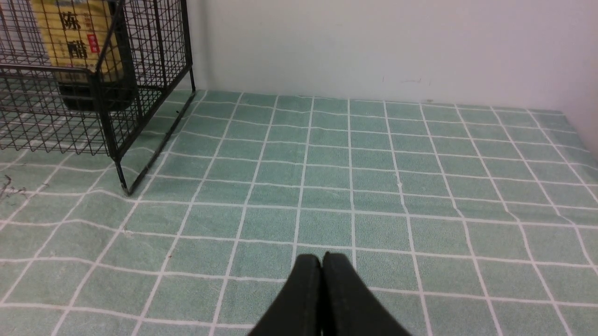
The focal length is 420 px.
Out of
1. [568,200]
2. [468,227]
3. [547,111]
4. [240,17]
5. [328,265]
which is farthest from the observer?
[547,111]

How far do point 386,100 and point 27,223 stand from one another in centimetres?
43.0

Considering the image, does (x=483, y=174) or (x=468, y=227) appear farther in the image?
(x=483, y=174)

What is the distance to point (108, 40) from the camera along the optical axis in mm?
331

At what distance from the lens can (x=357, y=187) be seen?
1.352ft

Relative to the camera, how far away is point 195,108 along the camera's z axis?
0.54m

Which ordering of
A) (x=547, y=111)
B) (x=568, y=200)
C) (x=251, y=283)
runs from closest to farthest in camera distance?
(x=251, y=283)
(x=568, y=200)
(x=547, y=111)

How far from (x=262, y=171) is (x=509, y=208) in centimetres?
23.7

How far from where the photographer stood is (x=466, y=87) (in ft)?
1.83

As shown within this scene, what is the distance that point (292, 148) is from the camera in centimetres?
46.9

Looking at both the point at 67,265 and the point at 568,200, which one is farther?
the point at 568,200

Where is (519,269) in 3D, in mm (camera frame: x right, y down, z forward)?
(164, 73, 330)

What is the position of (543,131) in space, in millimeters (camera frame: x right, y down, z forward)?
(288, -54, 520)

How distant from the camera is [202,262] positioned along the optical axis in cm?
32.3

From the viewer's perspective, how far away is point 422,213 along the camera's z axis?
15.05 inches

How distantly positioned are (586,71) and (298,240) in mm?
442

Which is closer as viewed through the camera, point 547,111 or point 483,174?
point 483,174

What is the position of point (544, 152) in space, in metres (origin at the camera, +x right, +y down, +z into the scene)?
(0.266, -0.026, 0.480)

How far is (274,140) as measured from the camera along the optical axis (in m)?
0.48

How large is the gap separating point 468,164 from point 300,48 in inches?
9.89

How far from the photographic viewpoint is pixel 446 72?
21.55 inches

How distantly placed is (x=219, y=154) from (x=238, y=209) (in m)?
0.10

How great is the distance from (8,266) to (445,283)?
0.32m
